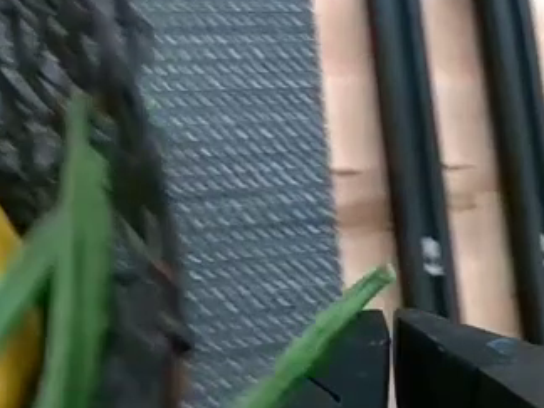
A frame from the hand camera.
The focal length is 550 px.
* **depth to the spot at pixel (536,324):** 23 cm
* **the spot at pixel (198,232) depth value:** 23 cm
* **distance from camera to the spot at pixel (365,215):** 24 cm
* **farther one between the spot at pixel (141,343) and the spot at pixel (467,230):** the spot at pixel (467,230)
* **range to the spot at pixel (380,68):** 25 cm
* **d(the spot at pixel (467,230), the spot at pixel (198,232)):** 12 cm
